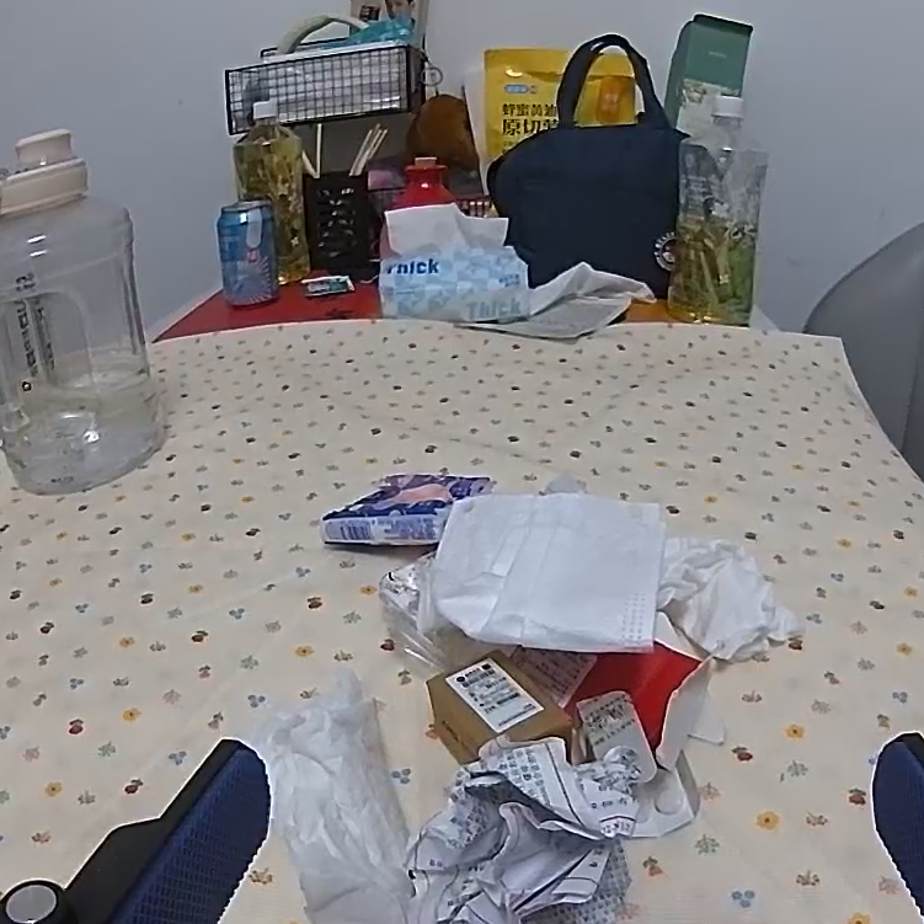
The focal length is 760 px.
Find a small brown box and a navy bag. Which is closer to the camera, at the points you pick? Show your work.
Small brown box: at (480, 703), depth ≈ 25.5 cm
Navy bag: at (576, 192), depth ≈ 74.0 cm
Depths: 25.5 < 74.0
Closer: small brown box
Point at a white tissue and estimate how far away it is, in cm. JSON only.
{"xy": [336, 808], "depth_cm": 20.4}
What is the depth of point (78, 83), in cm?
87.7
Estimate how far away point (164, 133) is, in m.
0.948
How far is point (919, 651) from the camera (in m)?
0.323
